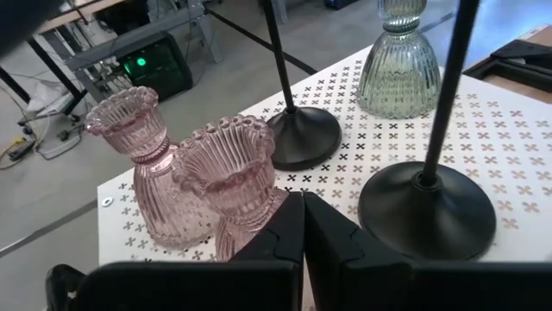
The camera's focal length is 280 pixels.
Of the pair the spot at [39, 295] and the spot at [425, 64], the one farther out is the spot at [39, 295].
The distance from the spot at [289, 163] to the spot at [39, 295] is 75 inches.
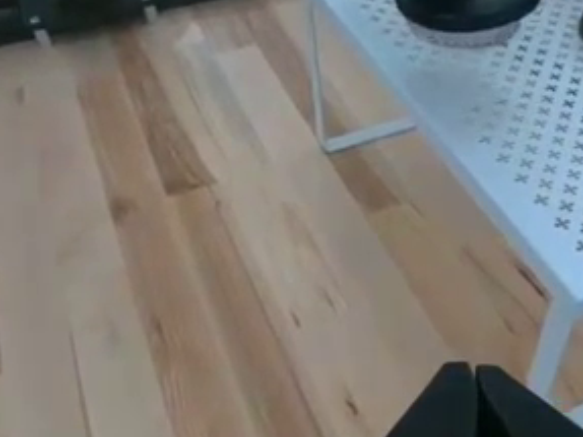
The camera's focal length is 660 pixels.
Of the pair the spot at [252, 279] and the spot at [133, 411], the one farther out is the spot at [252, 279].
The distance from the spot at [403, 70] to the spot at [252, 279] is 7 inches.
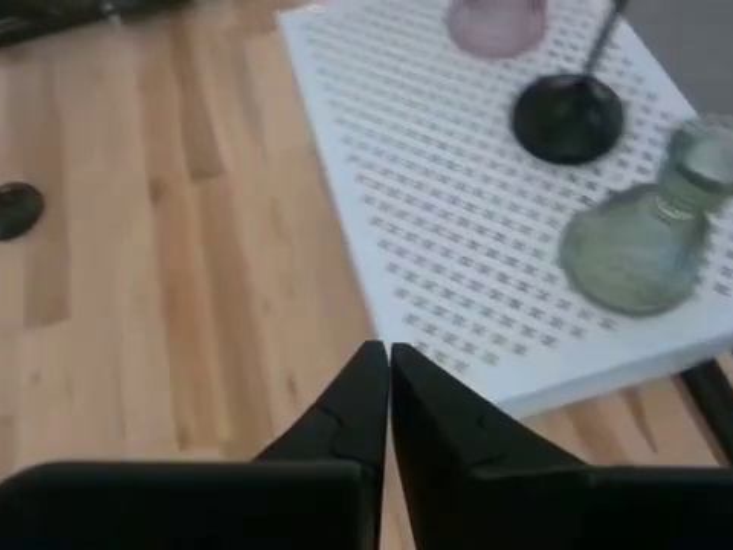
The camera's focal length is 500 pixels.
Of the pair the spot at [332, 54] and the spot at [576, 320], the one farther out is the spot at [332, 54].
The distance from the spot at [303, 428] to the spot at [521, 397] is 8 inches.
